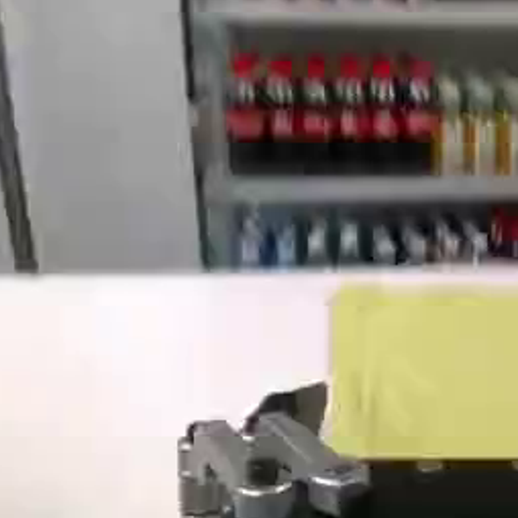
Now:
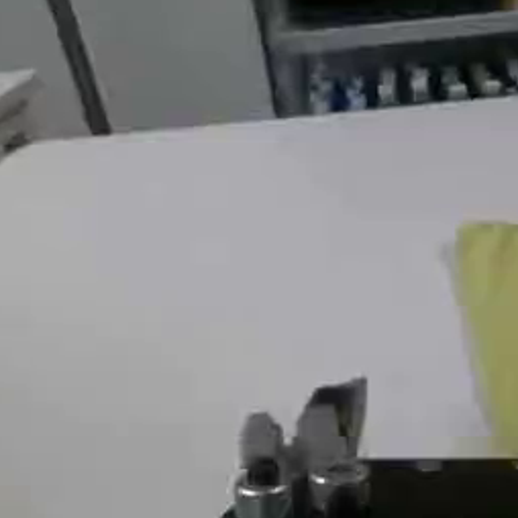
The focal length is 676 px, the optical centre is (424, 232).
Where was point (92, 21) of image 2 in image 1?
[34, 152]
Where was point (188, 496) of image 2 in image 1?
out of view
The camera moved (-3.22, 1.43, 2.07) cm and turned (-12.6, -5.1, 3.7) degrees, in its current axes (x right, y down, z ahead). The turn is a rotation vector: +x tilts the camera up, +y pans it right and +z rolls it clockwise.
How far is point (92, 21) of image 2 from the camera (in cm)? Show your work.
Same point in image 1: (34, 152)
Lens distortion: small
Corrected for the turn = (34, 152) rotated by (12.6, 5.1, -3.7) degrees = (86, 26)
Shift in x = 86 - 92 = -6 px, too small to triangulate
Depth by eye: about 182.0 cm
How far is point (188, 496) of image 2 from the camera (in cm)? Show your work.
Same point in image 1: out of view, so can't triangulate
Depth by eye: about 29.3 cm
